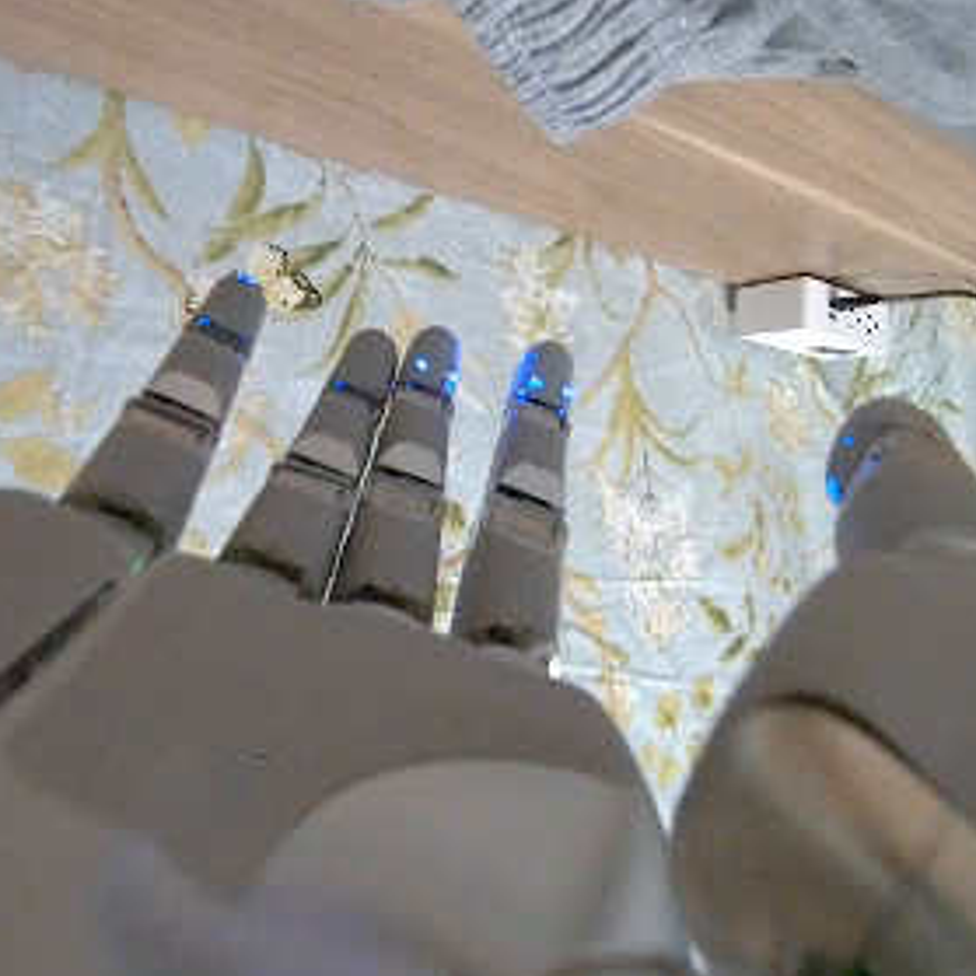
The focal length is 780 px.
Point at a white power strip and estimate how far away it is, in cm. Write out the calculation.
Position in the image: (788, 320)
Edges: (732, 316), (886, 316)
Apparent size = 886 - 732 = 154 px
Actual size ≈ 14.2 cm
Depth = focal length × actual size / apparent size = 780 × 14.2 / 154 = 71.9 cm
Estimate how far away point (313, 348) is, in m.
0.492
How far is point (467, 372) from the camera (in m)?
0.555
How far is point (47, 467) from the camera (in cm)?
40.8
